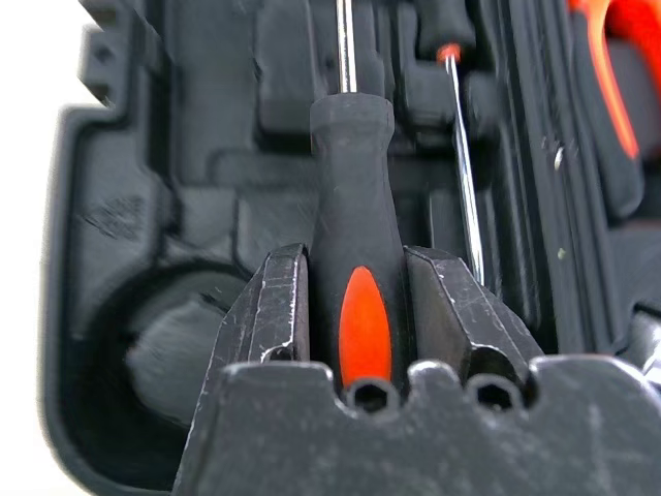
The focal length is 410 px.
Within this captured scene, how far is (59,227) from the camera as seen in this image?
0.108 metres

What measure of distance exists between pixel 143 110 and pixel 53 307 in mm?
64

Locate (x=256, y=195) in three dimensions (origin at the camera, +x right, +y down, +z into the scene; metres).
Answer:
(-0.022, -0.015, 0.128)

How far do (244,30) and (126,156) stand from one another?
66 millimetres

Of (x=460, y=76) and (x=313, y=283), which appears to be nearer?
(x=313, y=283)

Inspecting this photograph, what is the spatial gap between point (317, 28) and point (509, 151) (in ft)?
0.252

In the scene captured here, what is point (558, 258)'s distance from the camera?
0.391 ft

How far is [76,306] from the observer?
0.107 metres

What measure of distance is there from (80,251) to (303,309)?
76 millimetres

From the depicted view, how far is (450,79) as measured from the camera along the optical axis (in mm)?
140

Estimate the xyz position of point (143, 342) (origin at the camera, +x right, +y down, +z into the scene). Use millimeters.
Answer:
(-52, 28, 116)

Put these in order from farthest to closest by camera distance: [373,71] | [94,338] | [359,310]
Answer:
[373,71] → [94,338] → [359,310]

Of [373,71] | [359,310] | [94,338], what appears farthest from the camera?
[373,71]

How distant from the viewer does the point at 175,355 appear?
115mm

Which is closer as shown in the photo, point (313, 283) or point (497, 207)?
point (313, 283)

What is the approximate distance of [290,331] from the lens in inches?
2.40

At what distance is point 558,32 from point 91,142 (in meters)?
0.157

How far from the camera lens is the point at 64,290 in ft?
0.343

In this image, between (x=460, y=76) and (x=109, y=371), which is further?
(x=460, y=76)

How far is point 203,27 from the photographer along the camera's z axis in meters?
0.147

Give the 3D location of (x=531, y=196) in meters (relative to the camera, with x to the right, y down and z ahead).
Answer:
(0.063, -0.015, 0.125)

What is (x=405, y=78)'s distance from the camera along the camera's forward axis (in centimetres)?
13.8

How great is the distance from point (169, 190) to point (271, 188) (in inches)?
1.21
